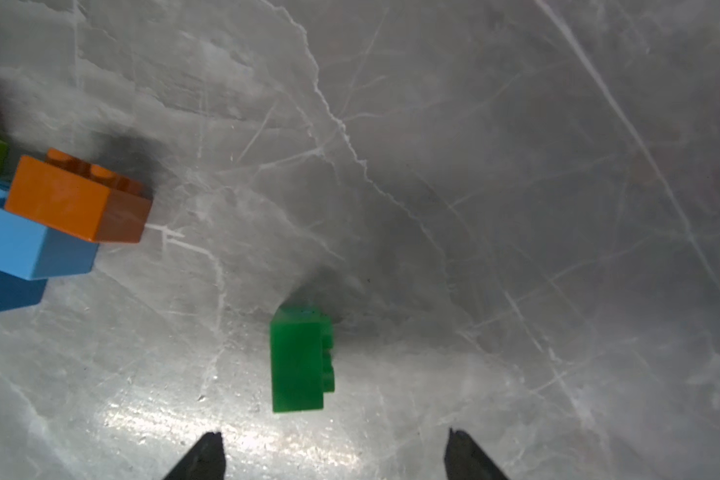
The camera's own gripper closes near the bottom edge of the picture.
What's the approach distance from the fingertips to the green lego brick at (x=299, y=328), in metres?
0.033 m
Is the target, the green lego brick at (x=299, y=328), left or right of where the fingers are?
left
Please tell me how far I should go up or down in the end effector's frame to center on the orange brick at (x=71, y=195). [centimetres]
up by 5.5 cm
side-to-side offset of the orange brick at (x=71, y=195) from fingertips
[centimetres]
left by 9.4 cm
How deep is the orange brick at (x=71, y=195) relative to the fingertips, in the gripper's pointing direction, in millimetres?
54 mm
